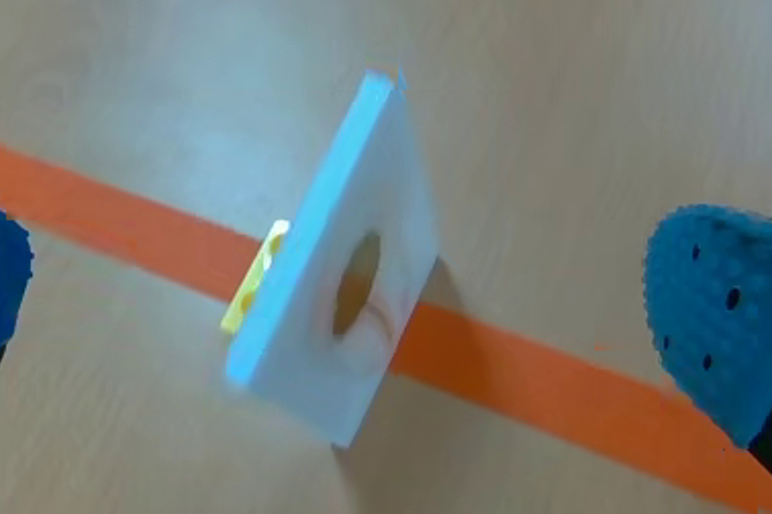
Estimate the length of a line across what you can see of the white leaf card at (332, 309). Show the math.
Actual size ≈ 5.5 cm
Edges: (284, 406), (416, 141)
Size in the image = √((416 - 284)² + (406 - 141)²) = 296 px
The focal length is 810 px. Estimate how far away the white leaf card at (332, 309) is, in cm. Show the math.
Depth = focal length × actual size / size in the image = 810 × 5.5 / 296 = 15.1 cm
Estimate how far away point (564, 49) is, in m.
0.219
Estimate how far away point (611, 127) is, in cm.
20.7
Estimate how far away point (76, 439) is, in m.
0.205
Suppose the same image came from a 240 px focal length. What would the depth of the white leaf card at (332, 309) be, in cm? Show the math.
Depth = focal length × actual size / size in the image = 240 × 5.5 / 296 = 4.5 cm
